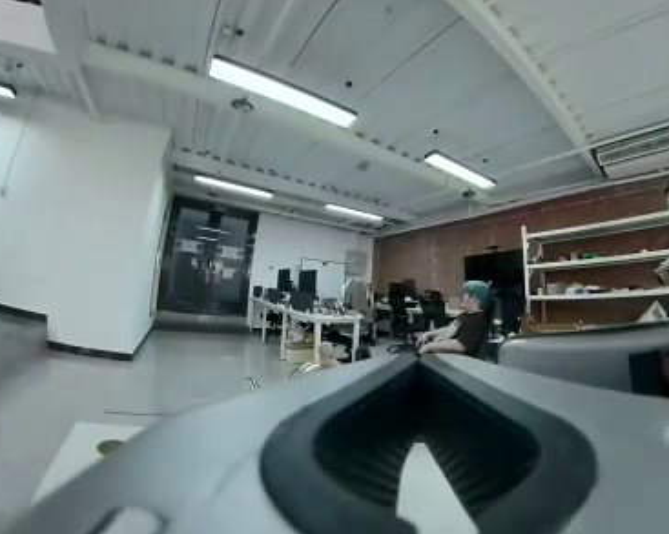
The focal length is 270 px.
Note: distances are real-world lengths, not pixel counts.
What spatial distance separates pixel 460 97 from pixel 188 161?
3911 millimetres

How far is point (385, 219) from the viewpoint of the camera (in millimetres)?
5517

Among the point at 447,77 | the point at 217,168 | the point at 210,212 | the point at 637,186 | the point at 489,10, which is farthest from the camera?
the point at 210,212

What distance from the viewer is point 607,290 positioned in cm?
223.1

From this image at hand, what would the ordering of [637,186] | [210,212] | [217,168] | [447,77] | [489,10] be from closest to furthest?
[489,10] < [447,77] < [637,186] < [217,168] < [210,212]

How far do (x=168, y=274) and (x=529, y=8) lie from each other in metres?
6.145

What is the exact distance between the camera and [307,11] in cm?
146.7

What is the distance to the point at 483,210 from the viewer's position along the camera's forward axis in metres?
4.289

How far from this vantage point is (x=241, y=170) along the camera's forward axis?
14.329 feet

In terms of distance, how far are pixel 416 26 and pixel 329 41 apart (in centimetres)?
68.1

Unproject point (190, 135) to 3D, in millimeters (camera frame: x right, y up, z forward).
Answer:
(-2035, 1669, 3472)

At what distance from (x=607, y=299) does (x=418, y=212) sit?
3882 millimetres

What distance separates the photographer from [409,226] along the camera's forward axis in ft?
18.570

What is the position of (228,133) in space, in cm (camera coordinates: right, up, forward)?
(-139.7, 159.8, 326.6)

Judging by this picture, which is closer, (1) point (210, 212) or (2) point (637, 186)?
(2) point (637, 186)

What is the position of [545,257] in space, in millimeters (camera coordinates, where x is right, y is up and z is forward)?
(3052, 35, 3278)

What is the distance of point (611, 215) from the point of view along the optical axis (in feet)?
7.971

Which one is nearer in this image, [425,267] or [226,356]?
[226,356]

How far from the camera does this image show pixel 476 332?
75.71 inches

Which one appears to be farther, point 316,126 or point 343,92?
point 316,126

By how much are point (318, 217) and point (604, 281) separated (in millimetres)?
5183

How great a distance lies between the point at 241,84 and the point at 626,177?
14.876ft

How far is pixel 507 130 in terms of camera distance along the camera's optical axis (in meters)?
2.363
